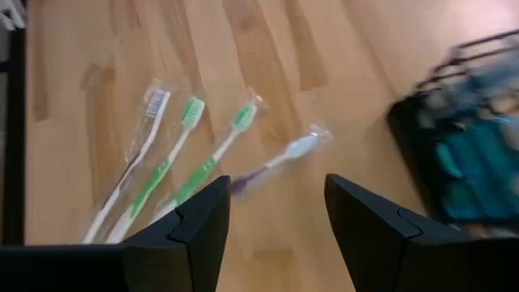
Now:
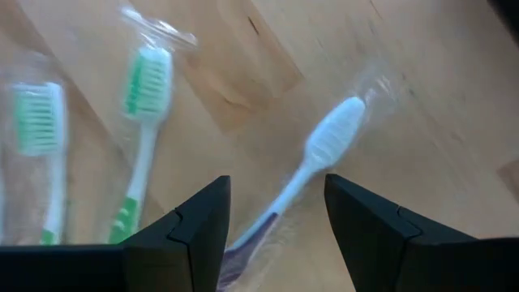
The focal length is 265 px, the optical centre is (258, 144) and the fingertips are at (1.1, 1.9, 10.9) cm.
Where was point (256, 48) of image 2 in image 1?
[290, 117]
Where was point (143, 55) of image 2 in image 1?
[246, 105]
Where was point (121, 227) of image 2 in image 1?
[205, 170]
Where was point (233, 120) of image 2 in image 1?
[270, 144]
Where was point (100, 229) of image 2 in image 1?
[194, 167]
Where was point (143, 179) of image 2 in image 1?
[222, 152]
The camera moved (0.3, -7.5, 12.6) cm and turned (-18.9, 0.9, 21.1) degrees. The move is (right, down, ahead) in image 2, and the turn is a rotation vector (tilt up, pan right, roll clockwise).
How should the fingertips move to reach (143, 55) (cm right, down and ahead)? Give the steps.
Match in image 1: (246, 105)
Lens distortion: small
Without the rotation = (246, 105) rotated by (18.9, -0.9, -21.1) degrees = (208, 18)
Shift in x = 208 - 143 = 65 px
Pixels from centre = 208 - 258 = -50 px
Depth = (focal length * move right - pixels from centre * move ahead) / shift = (265 * 0.3 - (-50) * 12.6) / 65 = (79.5 - (-630)) / 65 = 709.5 / 65 = 10.9 cm
Right of the camera = (x - centre x) * depth / focal length = (143 - 258) * 10.9 / 265 = -4.7 cm
Down from the camera = (y - centre y) * depth / focal length = (55 - 144) * 10.9 / 265 = -3.7 cm
Offset = (right, down, depth) - fingertips = (-4.7, -3.7, 10.9) - (1.1, 1.9, 10.9) = (-5.8, -5.6, 0.0) cm
Is that point where the fingertips would close? no
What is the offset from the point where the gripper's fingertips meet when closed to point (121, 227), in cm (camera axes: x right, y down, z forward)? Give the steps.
Match in image 1: (205, 170)
Lens distortion: small
Without the rotation = (205, 170) rotated by (18.9, -0.9, -21.1) degrees = (197, 102)
Shift in y = 102 - 227 = -125 px
Pixels from centre = 102 - 144 = -42 px
Depth = (focal length * move down - pixels from centre * move ahead) / shift = (265 * (-7.5) - (-42) * 12.6) / (-125) = (-1987.5 - (-529.2)) / (-125) = -1458.3 / (-125) = 11.7 cm
Right of the camera = (x - centre x) * depth / focal length = (121 - 258) * 11.7 / 265 = -6.0 cm
Down from the camera = (y - centre y) * depth / focal length = (227 - 144) * 11.7 / 265 = 3.7 cm
Offset = (right, down, depth) - fingertips = (-6.0, 3.7, 11.7) - (1.1, 1.9, 10.9) = (-7.1, 1.8, 0.8) cm
Is that point where the fingertips would close? no
